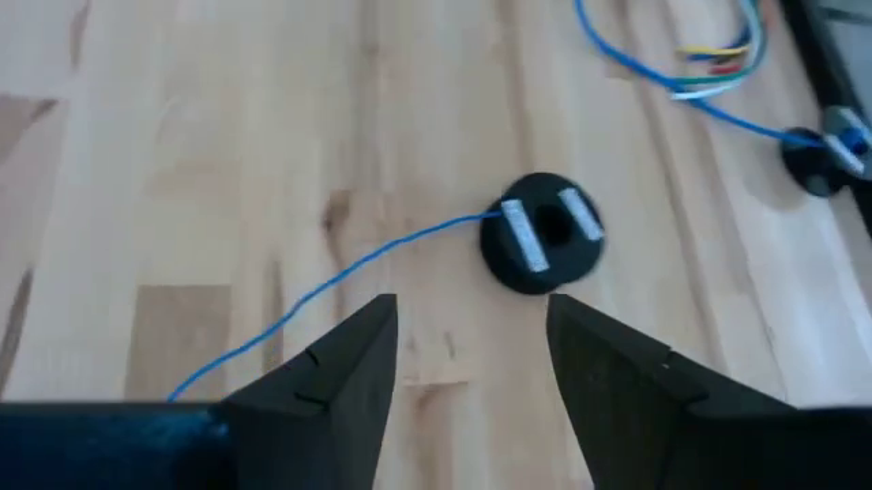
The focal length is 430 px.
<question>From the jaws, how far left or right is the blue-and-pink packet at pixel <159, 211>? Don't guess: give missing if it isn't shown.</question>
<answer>missing</answer>
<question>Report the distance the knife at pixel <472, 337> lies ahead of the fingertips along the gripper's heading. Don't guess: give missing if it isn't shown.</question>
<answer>missing</answer>
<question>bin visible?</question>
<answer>no</answer>
